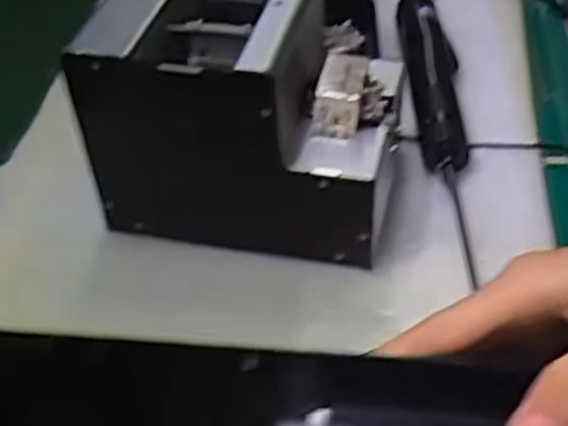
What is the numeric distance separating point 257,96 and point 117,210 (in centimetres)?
14.8

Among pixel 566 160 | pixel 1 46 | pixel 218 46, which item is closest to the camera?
pixel 218 46

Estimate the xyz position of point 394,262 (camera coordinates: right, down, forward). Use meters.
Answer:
(0.069, 0.031, 0.492)

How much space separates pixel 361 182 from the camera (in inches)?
17.44

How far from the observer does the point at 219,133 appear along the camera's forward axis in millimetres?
445

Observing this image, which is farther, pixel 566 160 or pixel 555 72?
pixel 555 72

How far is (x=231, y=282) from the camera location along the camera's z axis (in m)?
0.493

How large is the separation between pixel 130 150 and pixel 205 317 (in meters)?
0.111

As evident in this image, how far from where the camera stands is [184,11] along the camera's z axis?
1.725 ft

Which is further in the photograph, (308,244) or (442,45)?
(442,45)

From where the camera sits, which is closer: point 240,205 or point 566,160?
point 240,205

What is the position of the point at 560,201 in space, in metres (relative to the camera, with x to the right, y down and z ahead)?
(0.186, -0.008, 0.530)

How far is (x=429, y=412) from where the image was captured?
0.994 ft

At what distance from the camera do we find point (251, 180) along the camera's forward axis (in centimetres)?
47.4

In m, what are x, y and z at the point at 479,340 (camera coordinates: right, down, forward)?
(0.071, 0.047, 0.288)

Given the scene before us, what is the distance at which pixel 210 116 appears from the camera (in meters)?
0.433

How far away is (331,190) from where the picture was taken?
1.502ft

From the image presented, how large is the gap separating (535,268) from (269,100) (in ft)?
0.594

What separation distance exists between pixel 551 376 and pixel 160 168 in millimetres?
282

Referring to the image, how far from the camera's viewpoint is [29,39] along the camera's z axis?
1.076m

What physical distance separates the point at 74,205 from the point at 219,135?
132mm

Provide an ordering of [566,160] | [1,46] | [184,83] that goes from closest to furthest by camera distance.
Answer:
1. [184,83]
2. [566,160]
3. [1,46]

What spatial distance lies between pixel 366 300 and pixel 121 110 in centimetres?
18.4
